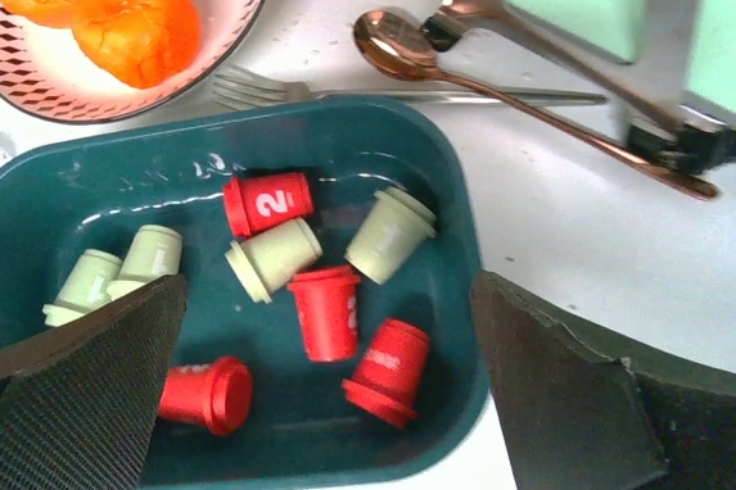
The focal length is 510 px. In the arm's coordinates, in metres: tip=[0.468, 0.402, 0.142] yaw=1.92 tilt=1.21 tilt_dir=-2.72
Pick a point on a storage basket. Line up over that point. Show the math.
Storage basket: at (301, 423)
Spot straight below the gripper: (353, 329)
Offset right in the picture: about -0.031 m
Offset up in the picture: about -0.043 m
Picture right, in the arm's axes = (cos(yaw), sin(yaw)) = (cos(1.92), sin(1.92)) = (-0.342, 0.940)
Picture up, in the arm's axes = (-sin(yaw), cos(yaw)) = (-0.940, -0.342)
Move = offset right * picture right + offset up * picture up = -0.031 * (-0.342, 0.940) + (-0.043) * (-0.940, -0.342) = (0.051, -0.014) m
Goal = tip + move = (0.468, 0.402) + (0.051, -0.014) = (0.519, 0.388) m
Length of the move = sqrt(0.051^2 + (-0.014)^2) = 0.053 m
Lined up before moving (within 0.02 m)? 0.053 >= 0.02, so no
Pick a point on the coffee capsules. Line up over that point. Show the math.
Coffee capsules: at (267, 203)
Spot straight below the gripper: (353, 329)
Offset right in the picture: about -0.043 m
Offset up in the picture: about 0.064 m
Picture right, in the arm's axes = (cos(yaw), sin(yaw)) = (cos(1.92), sin(1.92)) = (-0.342, 0.940)
Picture up, in the arm's axes = (-sin(yaw), cos(yaw)) = (-0.940, -0.342)
Move = offset right * picture right + offset up * picture up = -0.043 * (-0.342, 0.940) + 0.064 * (-0.940, -0.342) = (-0.045, -0.062) m
Goal = tip + move = (0.468, 0.402) + (-0.045, -0.062) = (0.423, 0.340) m
Length of the move = sqrt((-0.045)^2 + (-0.062)^2) = 0.077 m
Lined up before moving (within 0.02 m)? 0.077 >= 0.02, so no
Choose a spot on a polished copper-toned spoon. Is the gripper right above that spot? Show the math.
Polished copper-toned spoon: at (392, 42)
Spot straight below the gripper: (353, 329)
Offset right in the picture: about 0.024 m
Offset up in the picture: about 0.160 m
Picture right, in the arm's axes = (cos(yaw), sin(yaw)) = (cos(1.92), sin(1.92)) = (-0.342, 0.940)
Picture up, in the arm's axes = (-sin(yaw), cos(yaw)) = (-0.940, -0.342)
Move = offset right * picture right + offset up * picture up = 0.024 * (-0.342, 0.940) + 0.160 * (-0.940, -0.342) = (-0.159, -0.032) m
Goal = tip + move = (0.468, 0.402) + (-0.159, -0.032) = (0.309, 0.370) m
Length of the move = sqrt((-0.159)^2 + (-0.032)^2) = 0.162 m
Lined up (within 0.02 m)? 0.162 >= 0.02, so no
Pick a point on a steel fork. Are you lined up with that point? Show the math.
Steel fork: at (267, 87)
Spot straight below the gripper: (353, 329)
Offset right in the picture: about -0.053 m
Offset up in the picture: about 0.150 m
Picture right, in the arm's axes = (cos(yaw), sin(yaw)) = (cos(1.92), sin(1.92)) = (-0.342, 0.940)
Picture up, in the arm's axes = (-sin(yaw), cos(yaw)) = (-0.940, -0.342)
Move = offset right * picture right + offset up * picture up = -0.053 * (-0.342, 0.940) + 0.150 * (-0.940, -0.342) = (-0.123, -0.101) m
Goal = tip + move = (0.468, 0.402) + (-0.123, -0.101) = (0.345, 0.301) m
Length of the move = sqrt((-0.123)^2 + (-0.101)^2) = 0.159 m
Lined up (within 0.02 m)? 0.159 >= 0.02, so no
